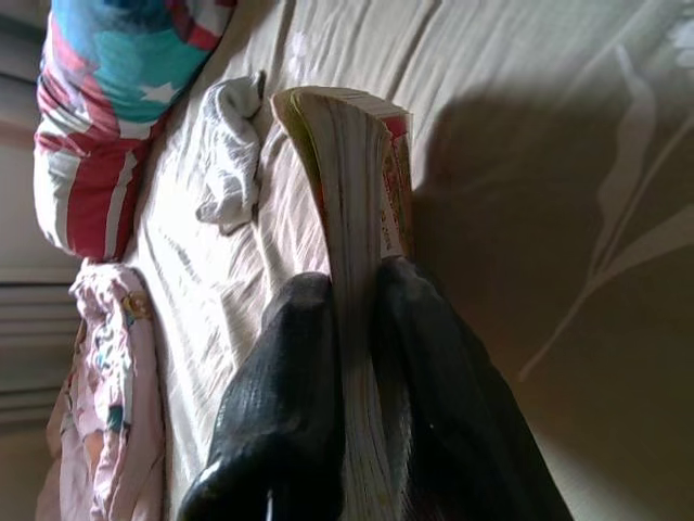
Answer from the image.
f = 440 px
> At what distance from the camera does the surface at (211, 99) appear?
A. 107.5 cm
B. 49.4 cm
B.
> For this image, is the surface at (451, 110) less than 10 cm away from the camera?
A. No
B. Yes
A.
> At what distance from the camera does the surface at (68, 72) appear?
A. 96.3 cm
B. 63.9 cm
B.
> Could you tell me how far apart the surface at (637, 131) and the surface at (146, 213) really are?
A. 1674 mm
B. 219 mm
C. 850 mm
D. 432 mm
C.
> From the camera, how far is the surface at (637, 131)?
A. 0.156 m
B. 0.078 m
A.
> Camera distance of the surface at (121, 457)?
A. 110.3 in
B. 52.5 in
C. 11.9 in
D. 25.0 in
D.
